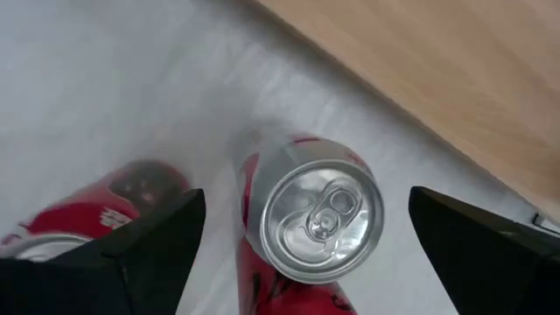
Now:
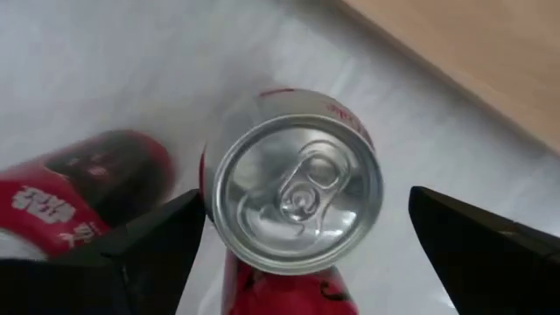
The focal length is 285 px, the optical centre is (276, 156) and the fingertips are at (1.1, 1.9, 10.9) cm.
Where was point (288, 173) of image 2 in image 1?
[317, 203]
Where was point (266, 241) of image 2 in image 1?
[296, 255]
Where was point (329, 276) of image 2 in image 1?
[336, 290]
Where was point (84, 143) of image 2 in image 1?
[126, 172]
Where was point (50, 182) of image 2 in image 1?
[120, 205]
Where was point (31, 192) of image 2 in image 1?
[112, 212]
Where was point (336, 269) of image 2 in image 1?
[339, 285]
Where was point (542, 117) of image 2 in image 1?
[500, 162]
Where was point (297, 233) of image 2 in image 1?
[320, 249]
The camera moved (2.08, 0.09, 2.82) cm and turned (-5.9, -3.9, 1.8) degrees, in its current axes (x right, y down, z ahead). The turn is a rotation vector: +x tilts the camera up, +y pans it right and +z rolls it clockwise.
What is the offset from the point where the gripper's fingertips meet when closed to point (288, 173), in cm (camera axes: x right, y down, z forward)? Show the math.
Same point in image 1: (317, 203)
Lens distortion: small
Without the rotation = (317, 203) rotated by (5.9, 3.9, -1.8) degrees = (337, 172)
Parallax in x = 337 - 288 = 49 px
Pixels from centre = 337 - 276 = 61 px
Depth = (focal length * move right - pixels from centre * move ahead) / parallax = (285 * 2.08 - 61 * 2.82) / 49 = (592.8 - 172.02) / 49 = 420.78 / 49 = 8.6 cm
Right of the camera = (x - centre x) * depth / focal length = (288 - 276) * 8.6 / 285 = 0.4 cm
Down from the camera = (y - centre y) * depth / focal length = (173 - 156) * 8.6 / 285 = 0.5 cm
Offset = (right, down, depth) - fingertips = (0.4, 0.5, 8.6) - (1.1, 1.9, 10.9) = (-0.7, -1.4, -2.3) cm
Between the fingers? no
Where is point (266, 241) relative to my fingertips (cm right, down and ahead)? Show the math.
Same point in image 1: (296, 255)
Lens distortion: small
Without the rotation = (296, 255) rotated by (5.9, 3.9, -1.8) degrees = (317, 223)
Parallax in x = 317 - 266 = 51 px
Pixels from centre = 317 - 276 = 41 px
Depth = (focal length * move right - pixels from centre * move ahead) / parallax = (285 * 2.08 - 41 * 2.82) / 51 = (592.8 - 115.62) / 51 = 477.18 / 51 = 9.4 cm
Right of the camera = (x - centre x) * depth / focal length = (266 - 276) * 9.4 / 285 = -0.3 cm
Down from the camera = (y - centre y) * depth / focal length = (241 - 156) * 9.4 / 285 = 2.8 cm
Offset = (right, down, depth) - fingertips = (-0.3, 2.8, 9.4) - (1.1, 1.9, 10.9) = (-1.4, 0.9, -1.5) cm
Between the fingers? yes
